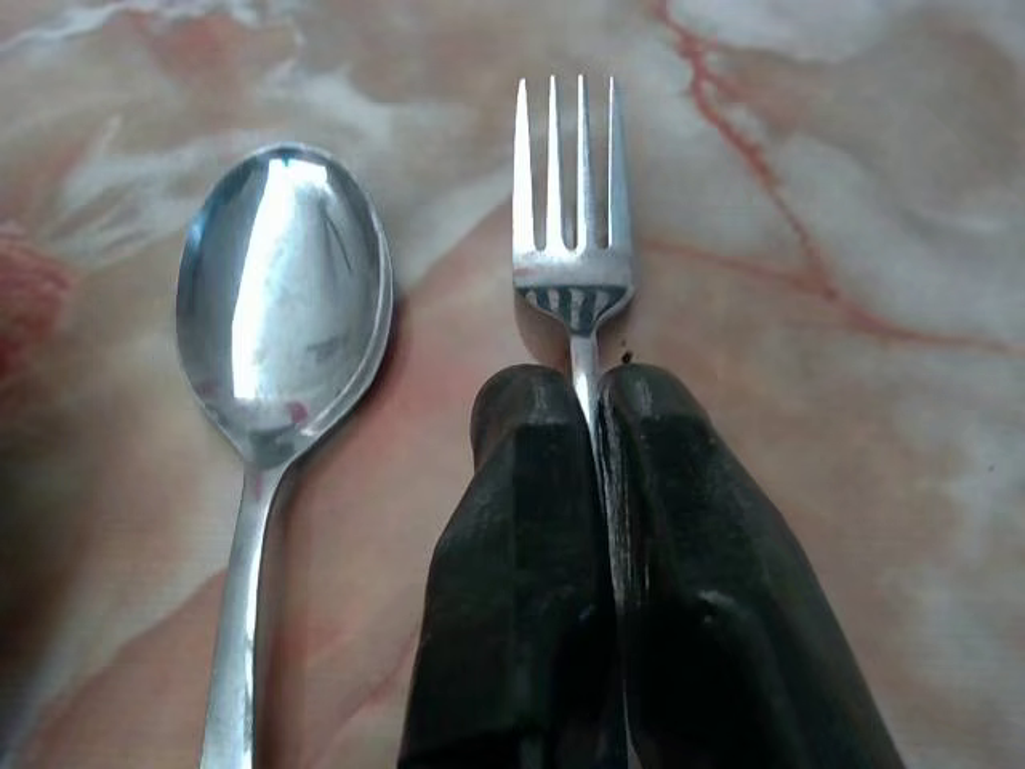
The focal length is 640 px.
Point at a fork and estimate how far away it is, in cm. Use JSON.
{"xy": [582, 281], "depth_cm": 11.9}
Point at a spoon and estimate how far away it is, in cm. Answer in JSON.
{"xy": [285, 297], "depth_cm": 10.5}
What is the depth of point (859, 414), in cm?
10.8
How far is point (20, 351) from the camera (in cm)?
12.4
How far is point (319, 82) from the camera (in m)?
0.16
